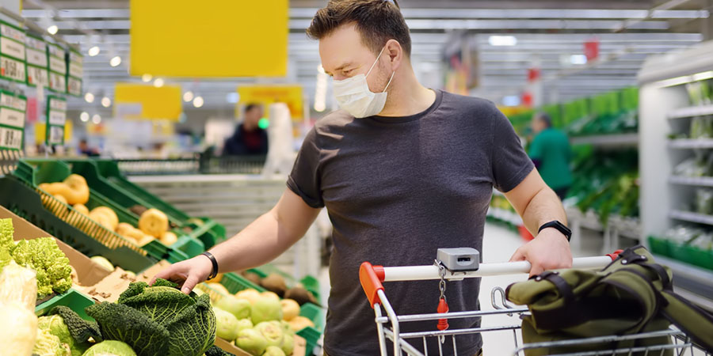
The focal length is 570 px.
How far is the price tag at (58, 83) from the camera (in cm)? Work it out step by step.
Endpoints: (57, 73), (57, 92)
Physical size ≈ 10.9 cm
Apparent size = 92 − 73 = 19 px
Depth = focal length × physical size ÷ apparent size = 570 × 10.9 ÷ 19 = 327.0 cm
